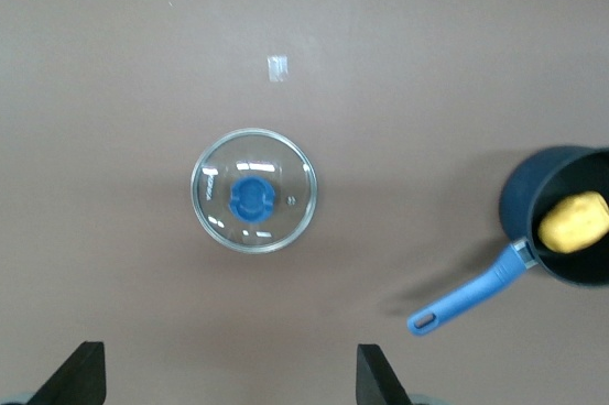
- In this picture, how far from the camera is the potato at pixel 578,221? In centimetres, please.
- 52.3 centimetres.
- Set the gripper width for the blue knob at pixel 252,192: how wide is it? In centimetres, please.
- 5.4 centimetres.
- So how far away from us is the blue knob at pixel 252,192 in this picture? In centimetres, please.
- 53.3 centimetres.
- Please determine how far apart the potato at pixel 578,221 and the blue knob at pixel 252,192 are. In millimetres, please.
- 405 millimetres.
